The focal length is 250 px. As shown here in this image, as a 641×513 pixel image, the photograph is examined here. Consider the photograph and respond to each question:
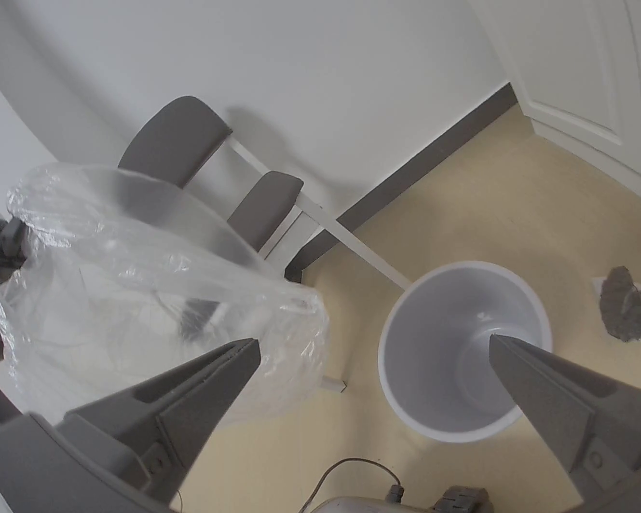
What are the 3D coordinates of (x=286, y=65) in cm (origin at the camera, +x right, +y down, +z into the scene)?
(-12.5, -55.5, 61.7)

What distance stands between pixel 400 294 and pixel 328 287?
0.341m

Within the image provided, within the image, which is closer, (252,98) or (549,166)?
(549,166)

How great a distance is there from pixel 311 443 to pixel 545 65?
108.7cm

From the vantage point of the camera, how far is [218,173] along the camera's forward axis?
0.861m

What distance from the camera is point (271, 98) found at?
0.687m

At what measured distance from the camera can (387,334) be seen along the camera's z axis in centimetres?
35.8

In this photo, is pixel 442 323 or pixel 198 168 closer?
pixel 442 323

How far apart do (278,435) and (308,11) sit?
128.8 cm

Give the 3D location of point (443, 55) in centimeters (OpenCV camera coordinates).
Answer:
(36.3, -62.4, 55.4)

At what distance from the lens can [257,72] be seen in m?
0.631

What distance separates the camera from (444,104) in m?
0.665

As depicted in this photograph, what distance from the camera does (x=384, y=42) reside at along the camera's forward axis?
55.2cm

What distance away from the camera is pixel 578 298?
31.1 cm

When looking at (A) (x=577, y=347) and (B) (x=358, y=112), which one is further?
(B) (x=358, y=112)

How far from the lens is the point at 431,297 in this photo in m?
0.366

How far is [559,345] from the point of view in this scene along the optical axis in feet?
1.027

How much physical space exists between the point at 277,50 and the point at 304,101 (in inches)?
6.91

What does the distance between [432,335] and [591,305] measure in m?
0.310

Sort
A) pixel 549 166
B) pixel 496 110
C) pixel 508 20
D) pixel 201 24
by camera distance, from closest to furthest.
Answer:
1. pixel 508 20
2. pixel 549 166
3. pixel 201 24
4. pixel 496 110

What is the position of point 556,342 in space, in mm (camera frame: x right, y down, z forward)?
(411, 177, 319)

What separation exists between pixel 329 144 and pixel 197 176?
505mm

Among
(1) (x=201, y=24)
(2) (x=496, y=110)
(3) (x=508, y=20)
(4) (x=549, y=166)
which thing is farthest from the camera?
(2) (x=496, y=110)
